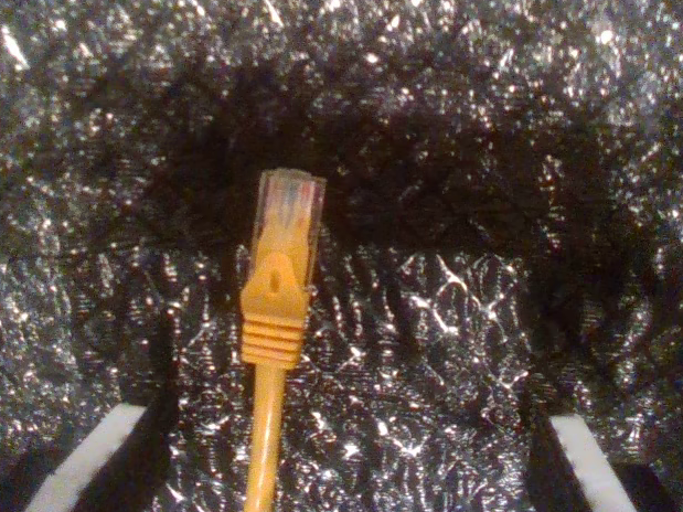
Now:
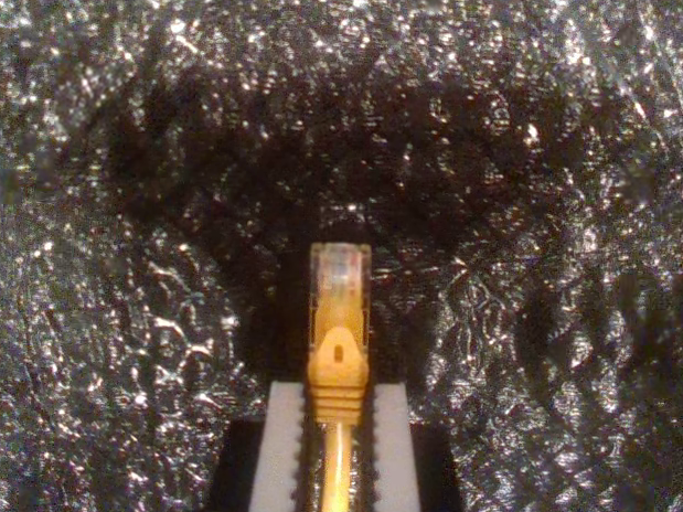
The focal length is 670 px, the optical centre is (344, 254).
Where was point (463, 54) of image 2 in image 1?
out of view
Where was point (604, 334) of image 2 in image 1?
[618, 298]
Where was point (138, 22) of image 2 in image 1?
out of view
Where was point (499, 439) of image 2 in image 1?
[503, 417]
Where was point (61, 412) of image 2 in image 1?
[24, 373]
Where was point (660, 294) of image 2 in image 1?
[681, 251]
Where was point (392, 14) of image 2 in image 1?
out of view
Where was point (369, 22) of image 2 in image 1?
out of view
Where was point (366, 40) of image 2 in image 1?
out of view
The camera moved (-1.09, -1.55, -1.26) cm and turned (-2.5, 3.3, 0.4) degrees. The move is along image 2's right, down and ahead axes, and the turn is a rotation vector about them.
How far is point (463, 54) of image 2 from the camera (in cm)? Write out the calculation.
In image 1: out of view, so can't triangulate
Depth by eye ≈ 12.5 cm
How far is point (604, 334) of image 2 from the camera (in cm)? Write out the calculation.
In image 1: (618, 298)
Lens distortion: small
Without the rotation = (618, 298) rotated by (2.5, -3.3, -0.4) degrees = (574, 266)
Shift in y = 266 - 334 = -68 px
Pixels from centre = 266 - 254 = 12 px
Depth = (focal length * move down - pixels from centre * move ahead) / shift = (670 * (-1.55) - 12 * (-1.26)) / (-68) = (-1038.5 - (-15.12)) / (-68) = -1023.38 / (-68) = 15.0 cm
